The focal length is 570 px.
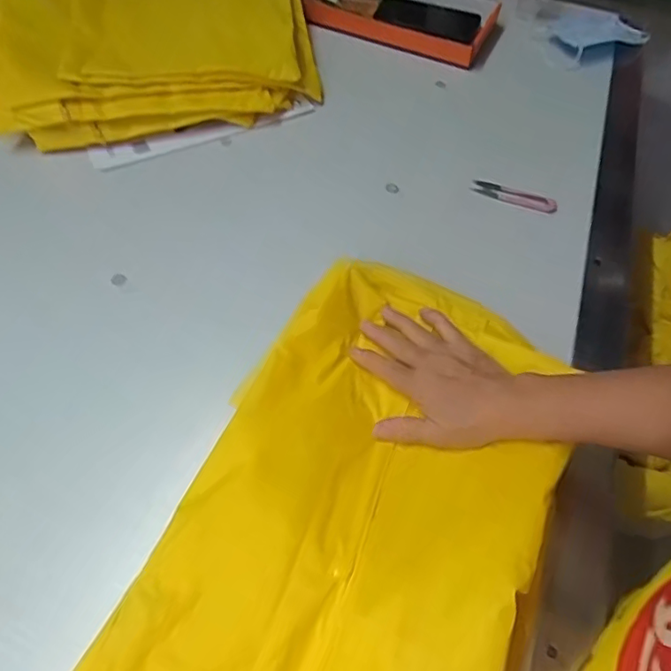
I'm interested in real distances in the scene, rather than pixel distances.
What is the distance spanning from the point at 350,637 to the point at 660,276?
112.5 cm

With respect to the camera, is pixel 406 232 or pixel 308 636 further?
pixel 406 232

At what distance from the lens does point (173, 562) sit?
0.398 m

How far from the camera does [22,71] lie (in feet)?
2.249

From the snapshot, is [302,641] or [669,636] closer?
[669,636]

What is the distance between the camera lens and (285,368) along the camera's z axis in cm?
48.5

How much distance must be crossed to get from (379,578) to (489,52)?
0.784 metres

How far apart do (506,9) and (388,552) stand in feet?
2.880

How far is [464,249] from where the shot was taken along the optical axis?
721mm

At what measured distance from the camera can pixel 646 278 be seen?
121.2 centimetres

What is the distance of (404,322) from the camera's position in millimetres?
529

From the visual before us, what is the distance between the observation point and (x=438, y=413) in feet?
1.563

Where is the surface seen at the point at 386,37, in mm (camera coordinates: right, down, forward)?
(79, -455, 847)

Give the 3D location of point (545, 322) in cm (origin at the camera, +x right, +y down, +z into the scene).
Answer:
(28.0, -1.8, 75.4)

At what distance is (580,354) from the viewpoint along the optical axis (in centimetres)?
125.4

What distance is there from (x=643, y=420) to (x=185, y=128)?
0.621 metres

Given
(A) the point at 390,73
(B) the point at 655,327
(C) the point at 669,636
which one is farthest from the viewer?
(B) the point at 655,327

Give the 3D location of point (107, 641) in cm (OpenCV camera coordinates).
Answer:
(-14.0, 18.8, 37.5)

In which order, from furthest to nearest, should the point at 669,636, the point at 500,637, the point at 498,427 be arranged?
the point at 498,427 > the point at 500,637 > the point at 669,636

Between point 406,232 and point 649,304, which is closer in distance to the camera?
point 406,232

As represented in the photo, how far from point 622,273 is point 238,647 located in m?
1.134

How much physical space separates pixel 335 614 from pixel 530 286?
0.487 m

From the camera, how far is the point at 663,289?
1.210 meters
